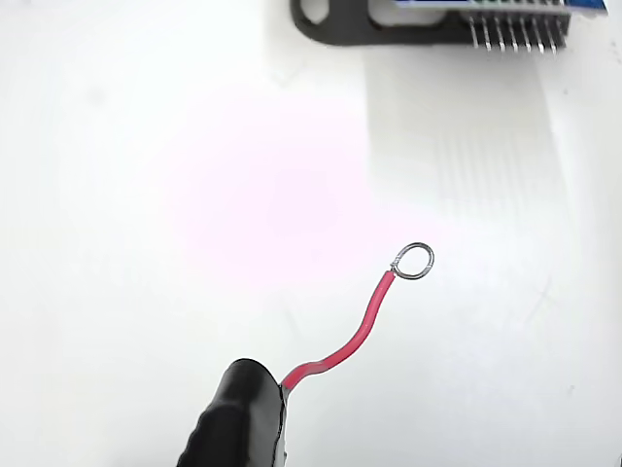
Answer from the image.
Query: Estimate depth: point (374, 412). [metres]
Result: 0.242 metres.
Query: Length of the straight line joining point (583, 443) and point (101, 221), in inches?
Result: 9.1 inches.
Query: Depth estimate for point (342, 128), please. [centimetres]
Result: 30.5 centimetres.
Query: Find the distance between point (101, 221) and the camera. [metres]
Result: 0.299 metres.
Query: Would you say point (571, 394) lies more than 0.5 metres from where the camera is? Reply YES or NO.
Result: NO.
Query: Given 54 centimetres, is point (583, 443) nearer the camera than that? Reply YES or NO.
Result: YES.
